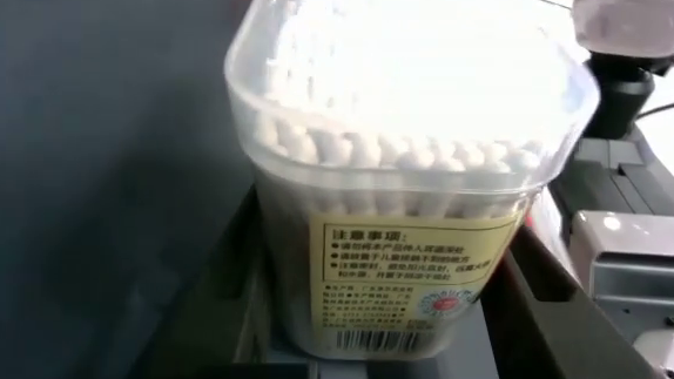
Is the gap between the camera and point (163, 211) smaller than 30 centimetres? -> yes
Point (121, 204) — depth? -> 14.2 centimetres, roughly.
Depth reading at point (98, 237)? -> About 13.1 centimetres from the camera.
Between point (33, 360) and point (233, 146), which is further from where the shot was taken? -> The more distant is point (233, 146).
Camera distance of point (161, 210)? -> Roughly 14.3 centimetres.
